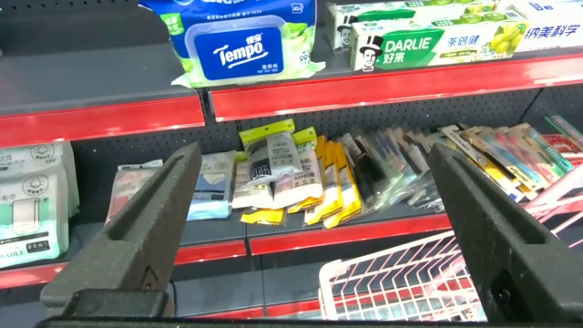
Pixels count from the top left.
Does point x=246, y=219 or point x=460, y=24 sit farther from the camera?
Point x=246, y=219, I'd say.
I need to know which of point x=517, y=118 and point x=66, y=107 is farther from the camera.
Looks like point x=517, y=118.
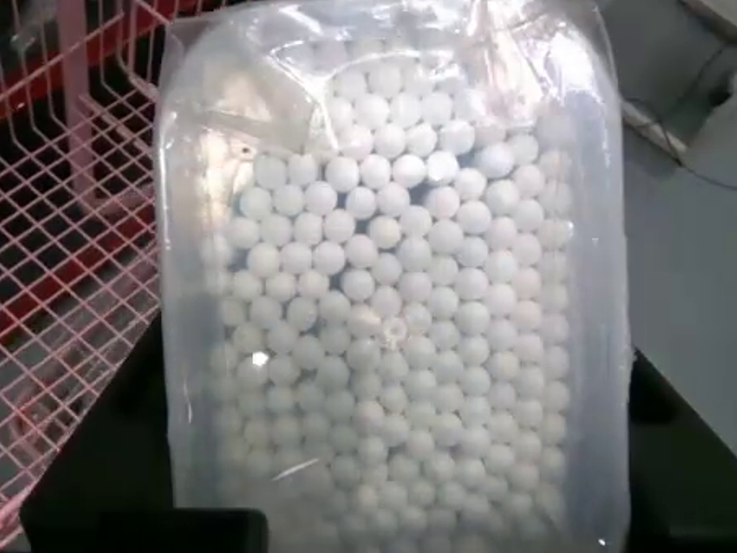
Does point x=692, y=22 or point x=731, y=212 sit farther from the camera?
Point x=692, y=22, I'd say.
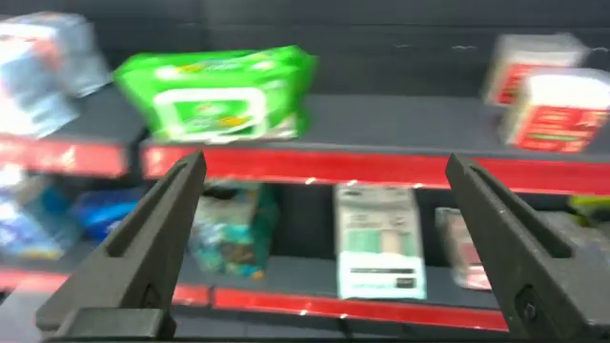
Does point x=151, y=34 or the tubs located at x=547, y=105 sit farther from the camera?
Point x=151, y=34, I'd say.
